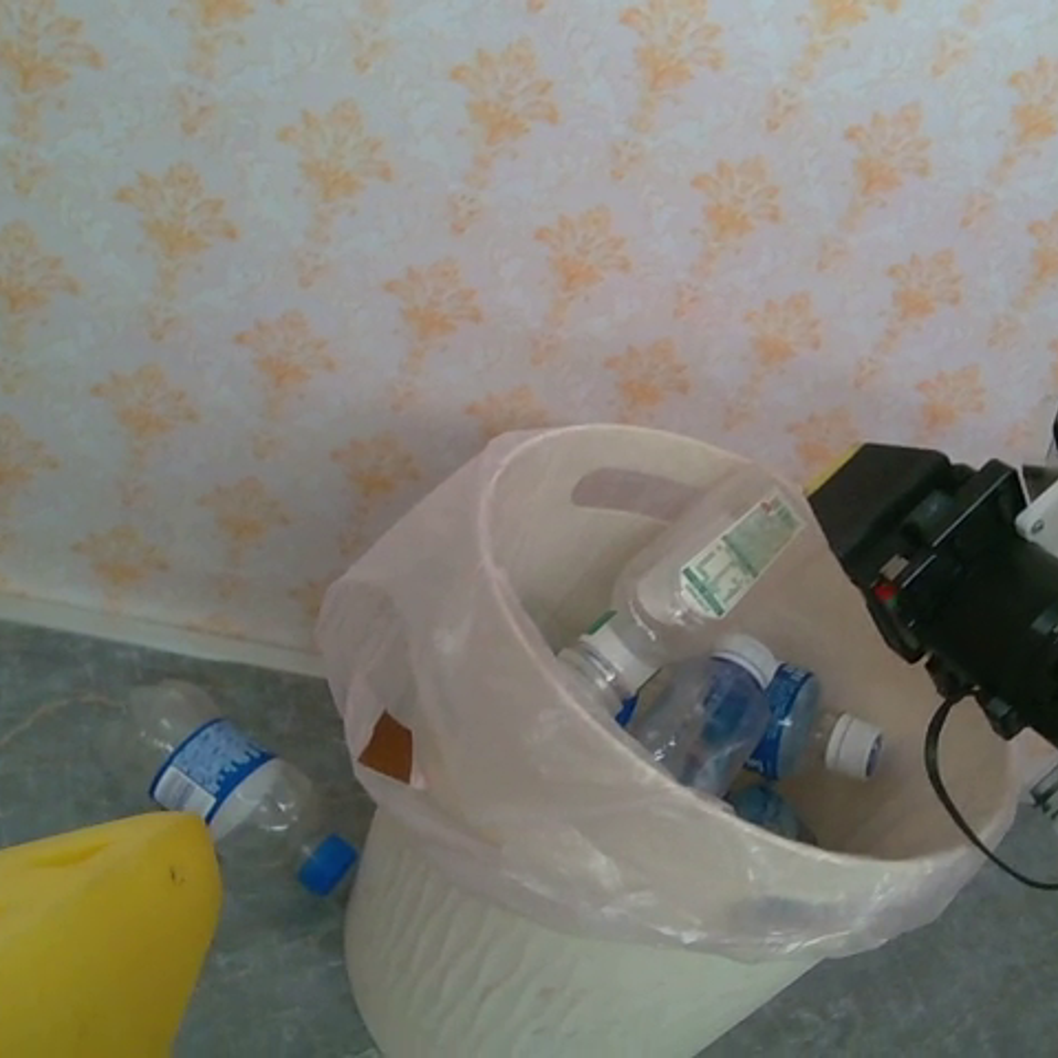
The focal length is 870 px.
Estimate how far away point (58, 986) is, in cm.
7.2
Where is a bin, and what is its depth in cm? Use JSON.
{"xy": [556, 904], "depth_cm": 28.6}
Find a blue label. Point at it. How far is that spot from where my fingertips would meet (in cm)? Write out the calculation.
Where the fingertips would meet: pixel (637, 851), depth ≈ 9.4 cm
Blue label: pixel (212, 759), depth ≈ 47.9 cm
Ahead = object depth - fingertip depth = 47.9 - 9.4 = 38.5 cm
Right of the fingertips ≈ -23.1 cm
Down from the fingertips ≈ 9.2 cm
Total distance = √(ahead² + right² + down²) = √(38.5² + (-23.1)² + 9.2²) = 45.8 cm
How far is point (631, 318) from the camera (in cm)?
54.2
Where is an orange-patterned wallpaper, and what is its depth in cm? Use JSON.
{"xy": [272, 252], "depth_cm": 48.5}
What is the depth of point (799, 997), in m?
0.591
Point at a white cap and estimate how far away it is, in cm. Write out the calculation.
Pixel: (854, 743)
Edges: (845, 773), (862, 721)
Span in the image = √((862 - 845)² + (773 - 721)²) = 55 px
Actual span ≈ 2.9 cm
Depth = focal length · actual span / span in the image = 870 · 2.9 / 55 = 45.9 cm
